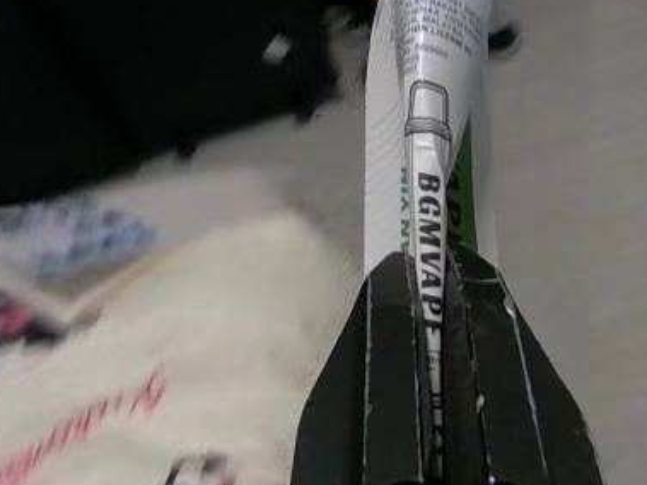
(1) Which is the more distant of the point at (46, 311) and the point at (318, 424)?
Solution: point at (46, 311)
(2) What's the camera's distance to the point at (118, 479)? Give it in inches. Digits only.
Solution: 21.1
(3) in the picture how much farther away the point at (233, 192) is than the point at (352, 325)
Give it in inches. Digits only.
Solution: 28.9
